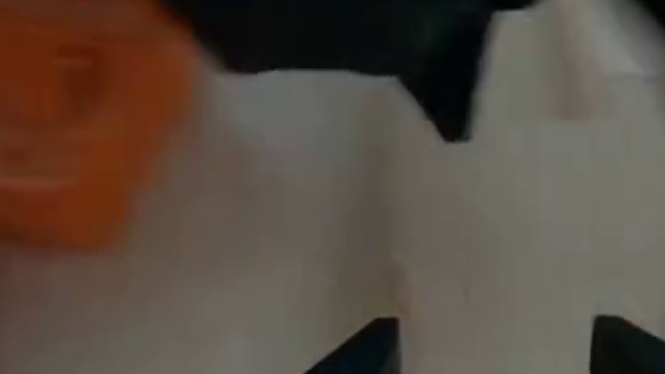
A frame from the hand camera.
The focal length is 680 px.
> Checking: how far is the spot at <373, 82> from my camera right now?
27.8 cm
> Depth reading at the spot at <316, 242>?
23.6 cm
> Work out how far the spot at <572, 111> is from the spot at <373, 82>.
8.2 cm
> What's the camera's distance to the spot at <208, 154>?
25.8 cm
> Estimate the camera's range to the spot at <57, 246>.
23.7 cm
